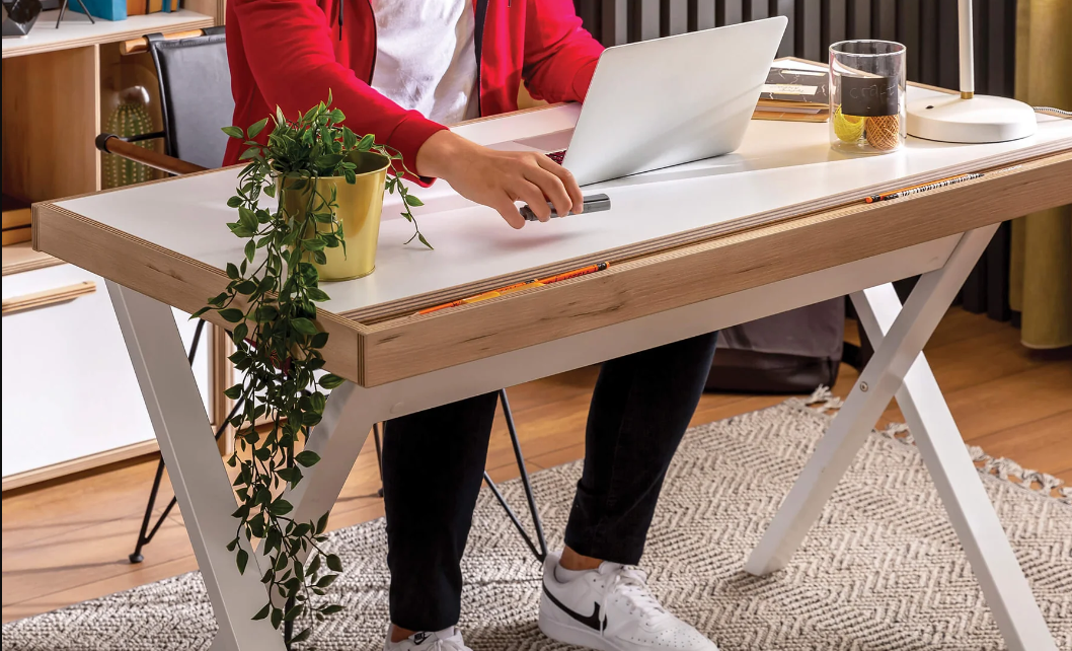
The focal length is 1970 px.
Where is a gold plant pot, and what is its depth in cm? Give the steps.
Pixel: (349, 215)
Opposite edges: (340, 279), (355, 153)
Size in the image = sqrt((355 - 340)^2 + (279 - 153)^2) = 127 px
True size: about 14.0 cm
Distance = focal length * true size / size in the image = 1970 * 14.0 / 127 = 217.2 cm
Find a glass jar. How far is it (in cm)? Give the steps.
Pixel: (867, 96)
Opposite edges: (866, 40), (867, 152)
Size in the image = sqrt((867 - 866)^2 + (152 - 40)^2) = 112 px
True size: about 15.0 cm
Distance = focal length * true size / size in the image = 1970 * 15.0 / 112 = 263.8 cm
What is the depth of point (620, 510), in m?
2.944
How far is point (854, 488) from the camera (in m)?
3.590
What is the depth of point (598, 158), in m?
2.475
